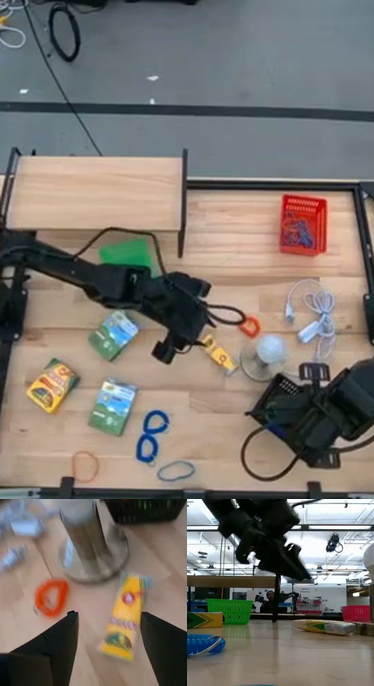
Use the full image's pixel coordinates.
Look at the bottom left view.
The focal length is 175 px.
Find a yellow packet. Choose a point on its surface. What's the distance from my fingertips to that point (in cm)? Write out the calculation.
Where the fingertips would meet: at (111, 621), depth ~ 11.0 cm
Yellow packet: at (125, 616), depth ~ 18.0 cm
Ahead = object depth - fingertip depth = 18.0 - 11.0 = 7.0 cm
Right of the fingertips ~ 2.2 cm
Down from the fingertips ~ 0.7 cm
Distance = sqrt(ahead**2 + right**2 + down**2) = sqrt(7.0**2 + 2.2**2 + 0.7**2) = 7.4 cm
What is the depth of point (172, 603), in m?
0.195
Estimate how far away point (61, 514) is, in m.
0.175
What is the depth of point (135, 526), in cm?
25.7
